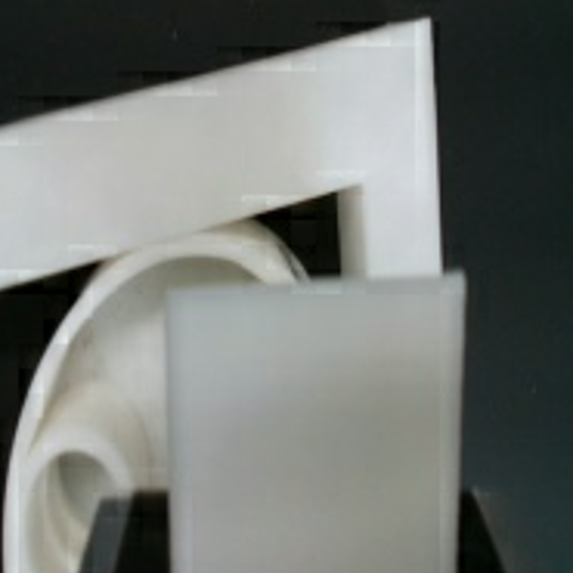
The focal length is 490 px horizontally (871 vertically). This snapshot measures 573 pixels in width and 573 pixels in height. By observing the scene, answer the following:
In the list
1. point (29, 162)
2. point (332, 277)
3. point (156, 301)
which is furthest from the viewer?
point (332, 277)

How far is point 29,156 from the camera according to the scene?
11.0 centimetres

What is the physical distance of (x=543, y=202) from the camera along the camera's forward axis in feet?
0.541

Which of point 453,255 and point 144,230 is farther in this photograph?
point 453,255

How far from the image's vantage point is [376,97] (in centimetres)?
12.2

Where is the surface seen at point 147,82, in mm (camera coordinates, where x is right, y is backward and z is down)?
(-40, -140, -33)

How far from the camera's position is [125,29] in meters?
0.136

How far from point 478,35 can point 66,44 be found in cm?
12.3

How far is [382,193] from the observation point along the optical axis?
0.126 metres

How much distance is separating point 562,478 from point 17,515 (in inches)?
7.02

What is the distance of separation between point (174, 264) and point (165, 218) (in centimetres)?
1.7

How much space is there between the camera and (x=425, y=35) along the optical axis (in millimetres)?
123

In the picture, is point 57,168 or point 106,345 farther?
point 106,345

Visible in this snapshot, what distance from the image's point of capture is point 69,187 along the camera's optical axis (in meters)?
0.112

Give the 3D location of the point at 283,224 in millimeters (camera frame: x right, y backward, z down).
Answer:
(-1, -151, -11)

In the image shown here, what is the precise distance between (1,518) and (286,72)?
118 millimetres

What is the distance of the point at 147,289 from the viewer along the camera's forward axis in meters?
0.135

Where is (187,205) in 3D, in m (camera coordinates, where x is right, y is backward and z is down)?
(-0.024, -0.118, -0.011)

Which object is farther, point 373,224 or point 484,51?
point 484,51

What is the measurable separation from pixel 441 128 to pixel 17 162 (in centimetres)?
12.0

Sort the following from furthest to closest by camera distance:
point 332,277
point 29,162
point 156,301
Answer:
1. point 332,277
2. point 156,301
3. point 29,162

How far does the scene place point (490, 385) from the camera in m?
0.171

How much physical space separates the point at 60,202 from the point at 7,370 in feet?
0.170
